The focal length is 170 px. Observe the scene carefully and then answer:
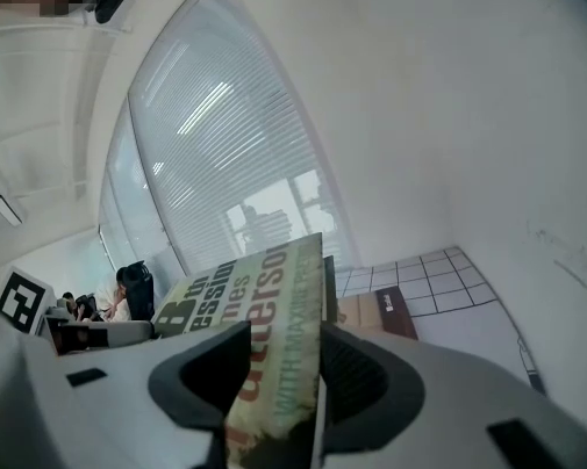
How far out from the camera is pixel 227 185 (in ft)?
2.172

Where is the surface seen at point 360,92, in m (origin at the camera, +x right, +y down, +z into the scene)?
(0.177, -0.367, 0.370)

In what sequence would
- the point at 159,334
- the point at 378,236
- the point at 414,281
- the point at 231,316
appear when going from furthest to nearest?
the point at 378,236 > the point at 414,281 > the point at 159,334 > the point at 231,316

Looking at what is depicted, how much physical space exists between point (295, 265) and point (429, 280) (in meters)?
0.356

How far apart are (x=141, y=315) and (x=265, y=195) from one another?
1510 mm

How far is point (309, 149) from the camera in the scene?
1.603 ft

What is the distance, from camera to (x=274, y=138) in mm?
521

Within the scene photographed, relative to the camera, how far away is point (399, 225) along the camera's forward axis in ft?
1.428

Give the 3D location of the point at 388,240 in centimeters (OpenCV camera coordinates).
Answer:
(26.5, 1.7, 45.8)

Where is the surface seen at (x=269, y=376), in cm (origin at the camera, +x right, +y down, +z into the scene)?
(-1.5, 9.0, 9.2)

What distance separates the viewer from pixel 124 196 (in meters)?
1.238

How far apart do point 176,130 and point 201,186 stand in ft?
1.115

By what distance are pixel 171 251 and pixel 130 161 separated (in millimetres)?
817

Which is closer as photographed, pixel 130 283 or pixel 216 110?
pixel 216 110

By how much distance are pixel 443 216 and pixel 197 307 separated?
545 millimetres

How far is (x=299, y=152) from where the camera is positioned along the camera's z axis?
0.506m

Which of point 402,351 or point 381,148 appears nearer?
point 402,351

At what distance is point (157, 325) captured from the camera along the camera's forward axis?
0.545ft

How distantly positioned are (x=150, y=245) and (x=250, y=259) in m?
1.566

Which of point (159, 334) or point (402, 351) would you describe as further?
point (159, 334)

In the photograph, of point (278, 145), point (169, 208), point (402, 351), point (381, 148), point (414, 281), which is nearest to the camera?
point (402, 351)

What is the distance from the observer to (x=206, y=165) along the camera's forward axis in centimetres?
67.6

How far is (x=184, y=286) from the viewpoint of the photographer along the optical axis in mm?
198
